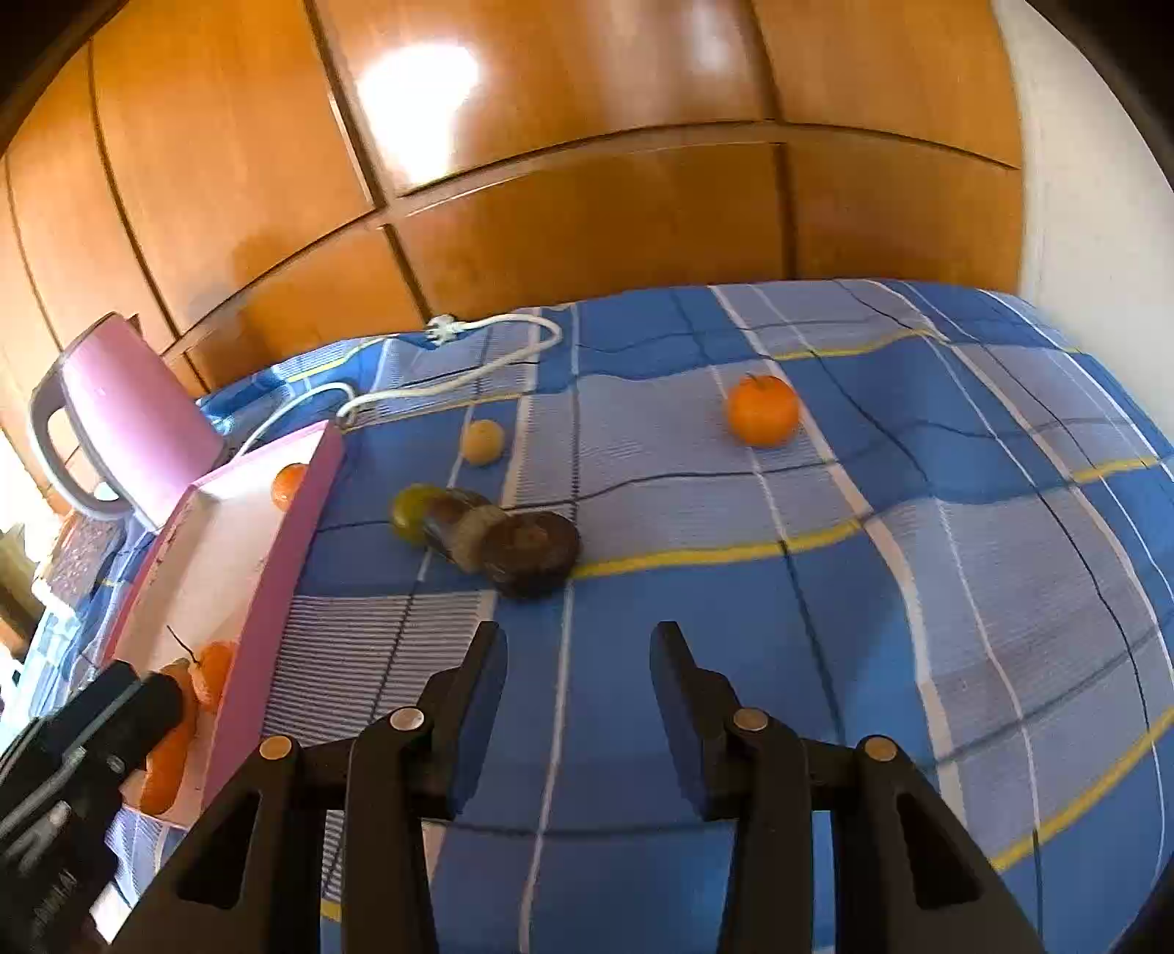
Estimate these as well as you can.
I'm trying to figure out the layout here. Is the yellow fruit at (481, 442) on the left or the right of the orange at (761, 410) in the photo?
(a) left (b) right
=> a
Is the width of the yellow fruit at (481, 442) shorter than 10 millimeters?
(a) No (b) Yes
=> a
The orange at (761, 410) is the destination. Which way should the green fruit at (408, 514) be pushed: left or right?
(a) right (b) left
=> a
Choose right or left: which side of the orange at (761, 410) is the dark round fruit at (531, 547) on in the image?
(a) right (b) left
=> b
